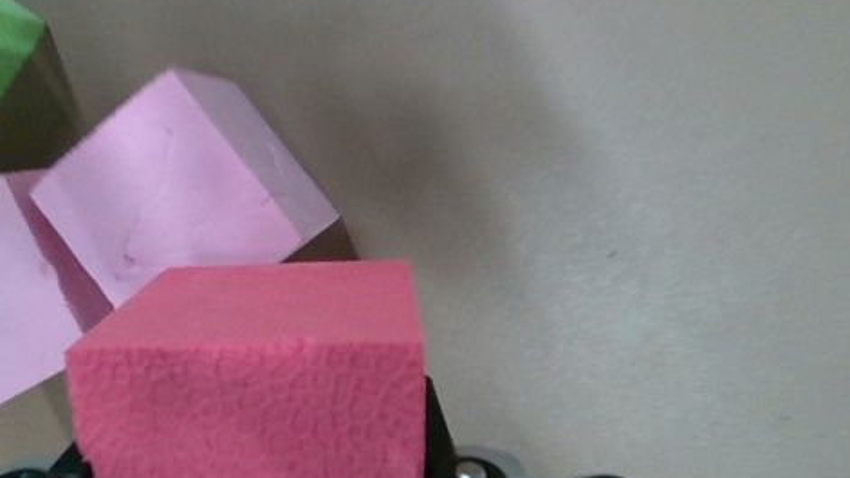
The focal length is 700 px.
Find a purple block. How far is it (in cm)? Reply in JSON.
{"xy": [183, 181], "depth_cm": 20.4}
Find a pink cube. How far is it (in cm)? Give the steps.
Position in the image: (248, 401)
Edge pixels: (76, 430), (422, 420)
Apparent span = sqrt((422 - 76)**2 + (430 - 420)**2) = 346 px
Physical span ~ 5.9 cm
Distance from the camera = focal length * physical span / apparent span = 700 * 5.9 / 346 = 11.9 cm
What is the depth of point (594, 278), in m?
0.234
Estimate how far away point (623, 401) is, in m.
0.233
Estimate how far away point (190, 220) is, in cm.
20.3
